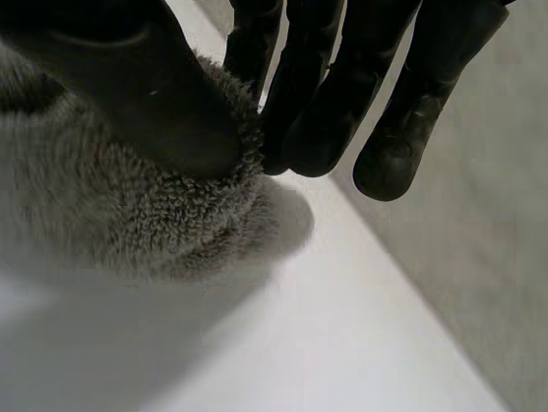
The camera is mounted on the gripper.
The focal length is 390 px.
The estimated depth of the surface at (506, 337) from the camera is 55.9 cm.
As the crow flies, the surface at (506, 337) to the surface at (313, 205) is 33.8 cm.
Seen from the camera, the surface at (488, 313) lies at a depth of 56.5 cm.
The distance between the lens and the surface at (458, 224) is 56.7 cm.
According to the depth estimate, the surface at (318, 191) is 55.9 cm from the camera.
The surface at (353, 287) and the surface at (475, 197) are 24.2 cm apart.
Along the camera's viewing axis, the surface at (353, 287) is 45.0 cm out.
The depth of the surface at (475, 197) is 55.3 cm.
